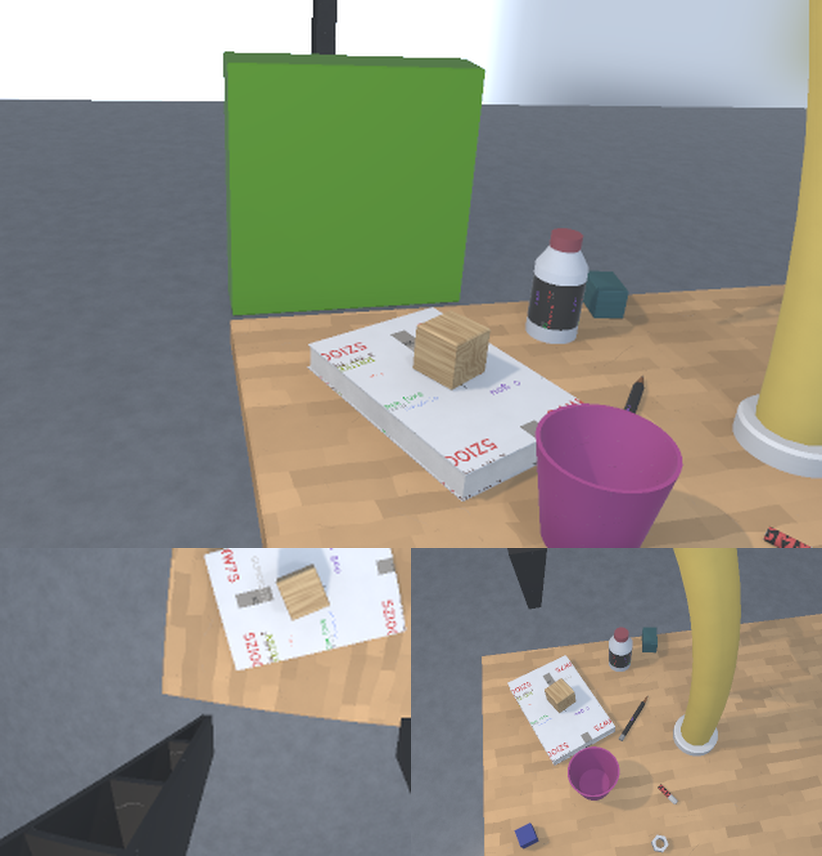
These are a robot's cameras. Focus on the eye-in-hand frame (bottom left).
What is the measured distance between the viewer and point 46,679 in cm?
154.5

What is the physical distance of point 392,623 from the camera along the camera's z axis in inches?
16.13

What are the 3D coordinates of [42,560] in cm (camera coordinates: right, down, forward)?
(-63.1, -49.5, 134.4)

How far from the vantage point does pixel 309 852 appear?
1649 millimetres

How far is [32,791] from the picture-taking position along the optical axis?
184.3cm

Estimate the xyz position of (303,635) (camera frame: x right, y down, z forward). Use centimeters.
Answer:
(11.1, -7.5, 43.7)

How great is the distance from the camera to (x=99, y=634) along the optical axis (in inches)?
55.46

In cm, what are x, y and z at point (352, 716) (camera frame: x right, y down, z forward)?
(19.0, 2.3, 49.2)

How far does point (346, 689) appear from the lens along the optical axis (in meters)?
0.478

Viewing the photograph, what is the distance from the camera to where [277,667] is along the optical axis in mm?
484

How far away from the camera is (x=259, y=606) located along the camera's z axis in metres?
0.434

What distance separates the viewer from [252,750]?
1475mm
